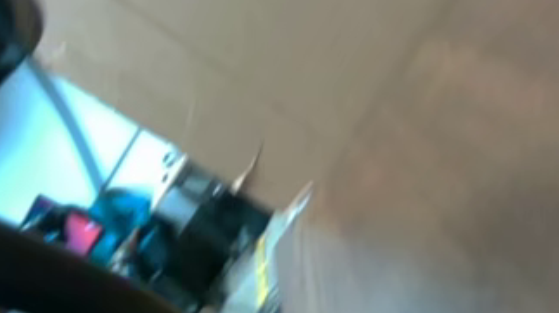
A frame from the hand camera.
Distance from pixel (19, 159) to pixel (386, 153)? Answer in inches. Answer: 163.9 in
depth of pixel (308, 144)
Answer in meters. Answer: 0.933 m
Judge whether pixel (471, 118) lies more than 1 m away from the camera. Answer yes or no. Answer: no
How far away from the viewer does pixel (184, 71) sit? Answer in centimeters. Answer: 87.4 cm
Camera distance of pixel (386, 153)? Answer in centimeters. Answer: 73.7 cm
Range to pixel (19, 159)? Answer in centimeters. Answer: 431.7 cm
